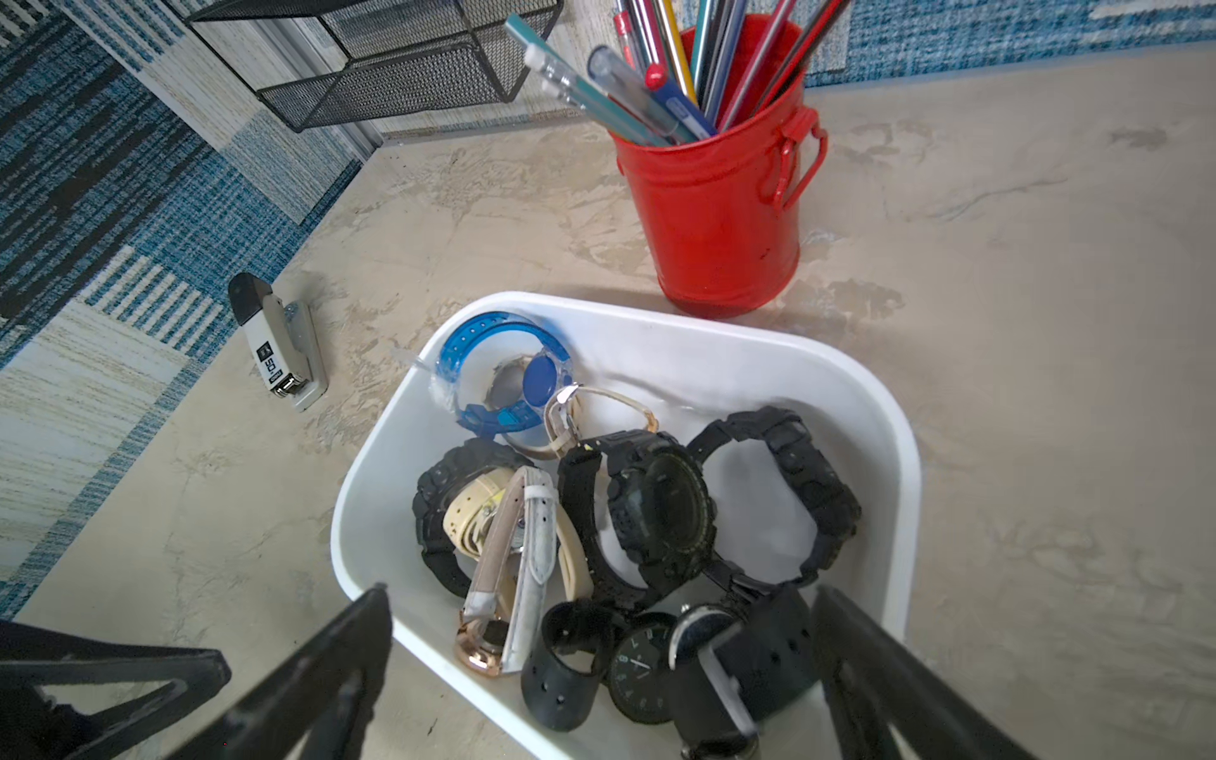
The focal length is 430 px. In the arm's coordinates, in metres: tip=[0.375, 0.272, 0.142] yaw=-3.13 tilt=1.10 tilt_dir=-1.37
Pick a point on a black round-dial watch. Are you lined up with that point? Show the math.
Black round-dial watch: at (641, 664)
Going straight down, the gripper lands at: (669, 645)
Error right in the picture ~ -0.017 m
Error up in the picture ~ -0.004 m
Picture right, in the arm's axes = (cos(yaw), sin(yaw)) = (cos(-3.13), sin(-3.13)) = (-1.000, -0.012)
Picture up, in the arm's axes = (-sin(yaw), cos(yaw)) = (0.012, -1.000)
Move = error right * picture right + error up * picture up = -0.017 * (-1.000, -0.012) + (-0.004) * (0.012, -1.000) = (0.017, 0.004) m
New position = tip + move = (0.375, 0.272) + (0.017, 0.004) = (0.392, 0.276) m
Length of the move = sqrt(0.017**2 + 0.004**2) = 0.017 m
Lined up (within 0.02 m)? 0.017 < 0.02, so yes
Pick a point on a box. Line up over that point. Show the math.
Box: at (881, 420)
Going straight down, the gripper lands at: (669, 645)
Error right in the picture ~ 0.085 m
Error up in the picture ~ 0.064 m
Picture right, in the arm's axes = (cos(yaw), sin(yaw)) = (cos(-3.13), sin(-3.13)) = (-1.000, -0.012)
Picture up, in the arm's axes = (-sin(yaw), cos(yaw)) = (0.012, -1.000)
Move = error right * picture right + error up * picture up = 0.085 * (-1.000, -0.012) + 0.064 * (0.012, -1.000) = (-0.084, -0.065) m
New position = tip + move = (0.375, 0.272) + (-0.084, -0.065) = (0.291, 0.207) m
Length of the move = sqrt((-0.084)**2 + (-0.065)**2) = 0.106 m
Lined up before the move (within 0.02 m)? 0.106 >= 0.02, so no
